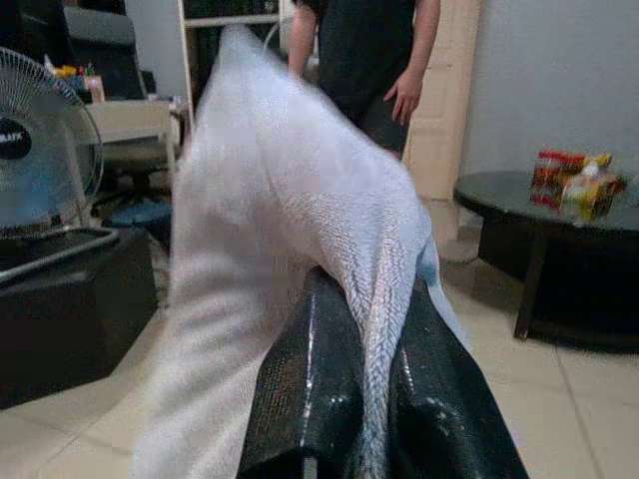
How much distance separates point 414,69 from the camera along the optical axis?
1.165 meters

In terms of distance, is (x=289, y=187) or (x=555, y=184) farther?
(x=555, y=184)

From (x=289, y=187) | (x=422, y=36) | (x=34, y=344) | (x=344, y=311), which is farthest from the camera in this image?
(x=422, y=36)

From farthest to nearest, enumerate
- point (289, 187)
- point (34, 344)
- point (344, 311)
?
point (34, 344) > point (289, 187) > point (344, 311)

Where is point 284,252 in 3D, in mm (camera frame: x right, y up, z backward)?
(-10, -4, -106)

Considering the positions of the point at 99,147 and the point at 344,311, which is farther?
the point at 99,147

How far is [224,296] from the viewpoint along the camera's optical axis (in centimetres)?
12.4

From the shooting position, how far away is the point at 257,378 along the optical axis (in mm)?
63

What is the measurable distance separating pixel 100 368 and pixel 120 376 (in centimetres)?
5.5

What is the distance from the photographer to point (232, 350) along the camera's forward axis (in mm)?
118

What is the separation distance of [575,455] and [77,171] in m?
1.321

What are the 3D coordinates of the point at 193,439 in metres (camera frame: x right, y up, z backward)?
(-0.035, -0.054, -0.109)

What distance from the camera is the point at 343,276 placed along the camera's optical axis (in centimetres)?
7.3

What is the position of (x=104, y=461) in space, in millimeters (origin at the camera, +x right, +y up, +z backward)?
(-437, -448, -813)

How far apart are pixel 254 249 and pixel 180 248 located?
39 mm

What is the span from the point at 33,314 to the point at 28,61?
579 mm

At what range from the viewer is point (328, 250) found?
0.078 meters

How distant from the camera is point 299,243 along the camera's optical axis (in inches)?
3.73

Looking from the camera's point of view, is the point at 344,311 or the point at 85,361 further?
the point at 85,361

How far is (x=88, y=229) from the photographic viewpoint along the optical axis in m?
1.123

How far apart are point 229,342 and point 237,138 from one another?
0.060 metres

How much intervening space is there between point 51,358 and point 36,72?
26.32 inches

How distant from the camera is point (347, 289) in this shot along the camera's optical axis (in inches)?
2.80
